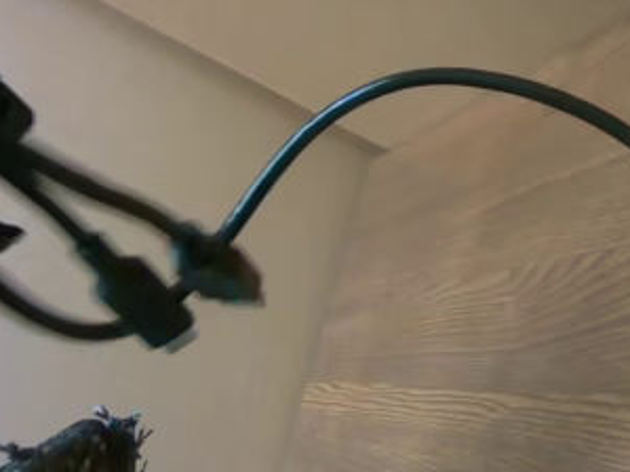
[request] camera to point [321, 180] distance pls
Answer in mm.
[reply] 1141 mm
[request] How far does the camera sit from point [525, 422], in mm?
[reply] 563 mm
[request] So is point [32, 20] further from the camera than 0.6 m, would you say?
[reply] Yes
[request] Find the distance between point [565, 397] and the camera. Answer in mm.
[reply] 526 mm
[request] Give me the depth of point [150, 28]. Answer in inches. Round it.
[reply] 43 in
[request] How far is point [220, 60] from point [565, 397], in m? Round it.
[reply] 0.73 m
